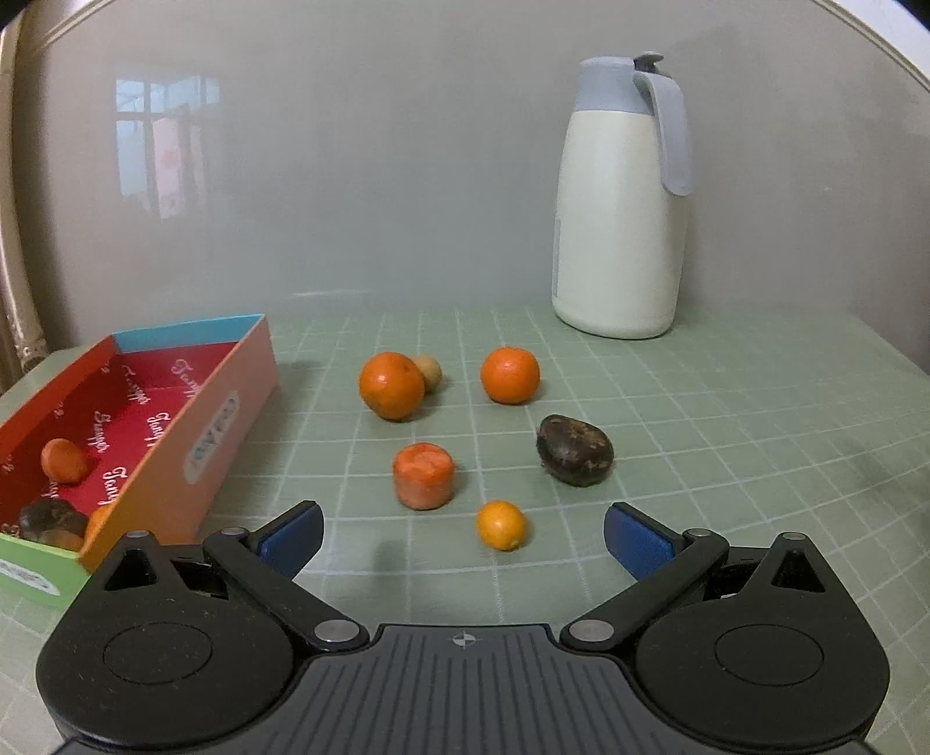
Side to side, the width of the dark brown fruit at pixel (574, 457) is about 1.6 in.
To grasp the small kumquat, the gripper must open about 0.9 in.
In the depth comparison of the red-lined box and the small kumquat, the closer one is the small kumquat.
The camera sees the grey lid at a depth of 11.0 in.
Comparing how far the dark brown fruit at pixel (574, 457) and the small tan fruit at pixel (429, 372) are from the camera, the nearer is the dark brown fruit.
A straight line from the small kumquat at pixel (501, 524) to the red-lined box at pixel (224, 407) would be 6.6 in long.
